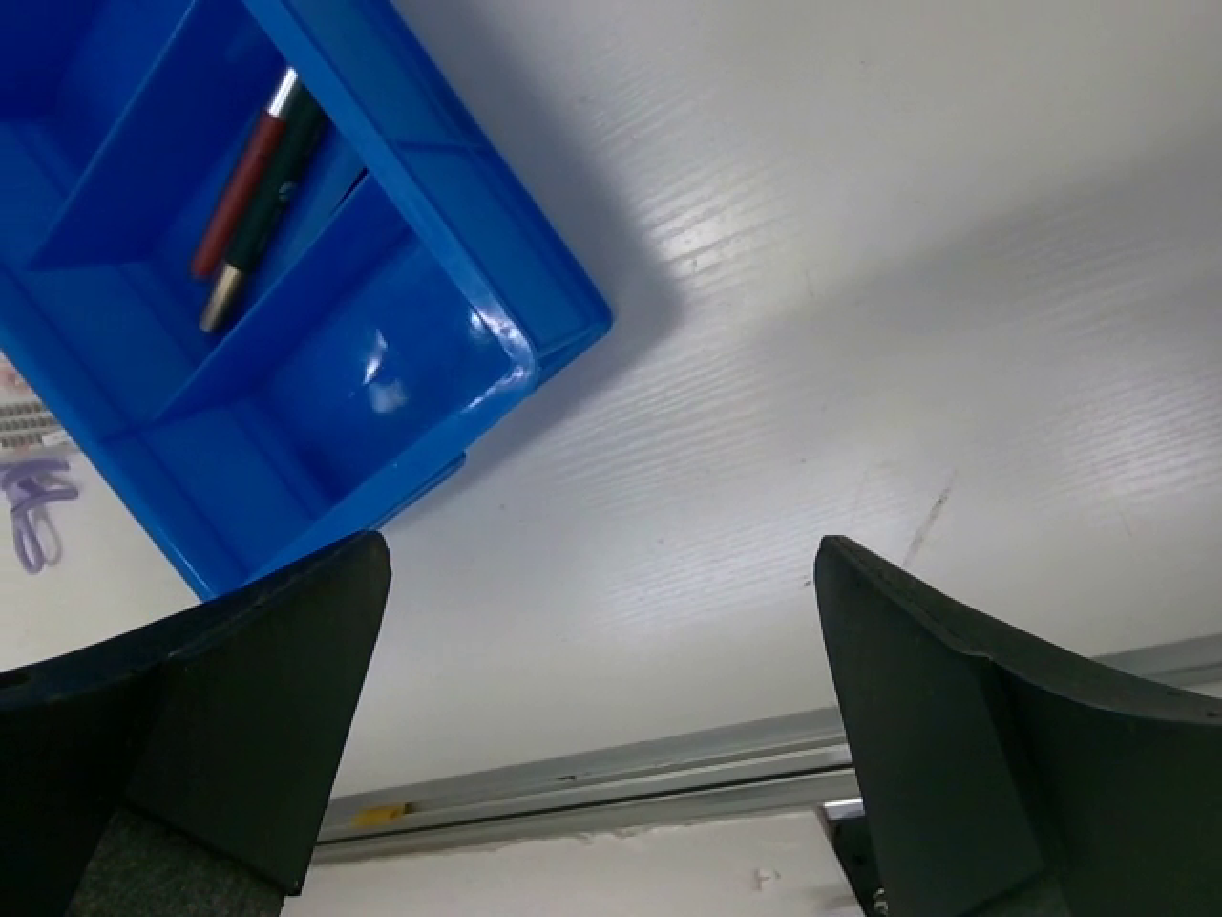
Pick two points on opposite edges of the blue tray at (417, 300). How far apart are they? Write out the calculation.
Real size ≈ 20.6 cm
Edges: (31, 381), (444, 82)
Apparent size = sqrt((444 - 31)^2 + (381 - 82)^2) = 510 px
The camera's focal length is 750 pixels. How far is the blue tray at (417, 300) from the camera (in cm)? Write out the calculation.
Distance = focal length * real size / apparent size = 750 * 20.6 / 510 = 30.3 cm
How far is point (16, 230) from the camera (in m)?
0.322
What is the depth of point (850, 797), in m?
0.333
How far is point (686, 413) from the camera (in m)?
0.304
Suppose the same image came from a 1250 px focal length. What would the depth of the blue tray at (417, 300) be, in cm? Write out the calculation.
Distance = focal length * real size / apparent size = 1250 * 20.6 / 510 = 50.5 cm
